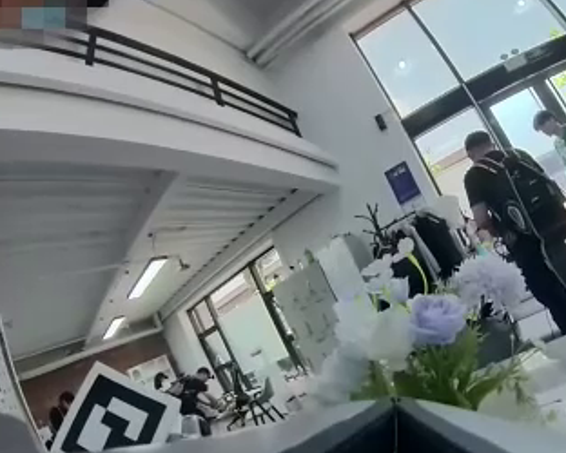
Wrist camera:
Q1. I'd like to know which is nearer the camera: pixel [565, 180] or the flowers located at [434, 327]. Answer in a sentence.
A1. Comparing pixel [565, 180] and the flowers located at [434, 327], the smaller distance from the camera belongs to the flowers located at [434, 327].

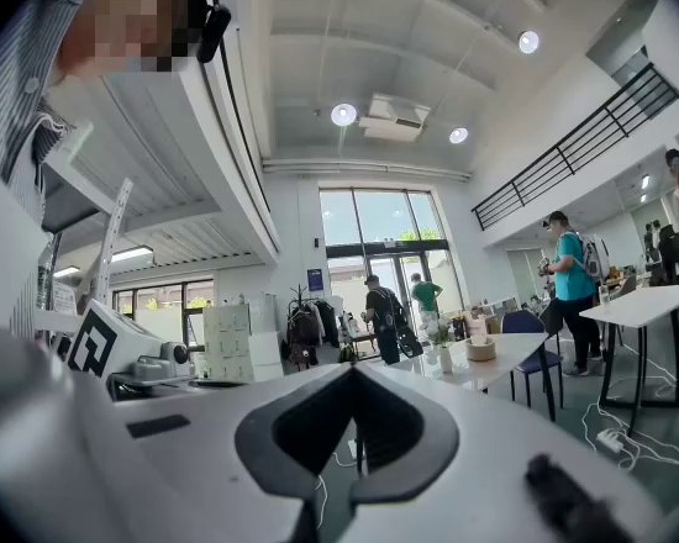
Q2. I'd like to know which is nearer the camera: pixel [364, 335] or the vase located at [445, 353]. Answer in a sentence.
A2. Comparing pixel [364, 335] and the vase located at [445, 353], the smaller distance from the camera belongs to the vase located at [445, 353].

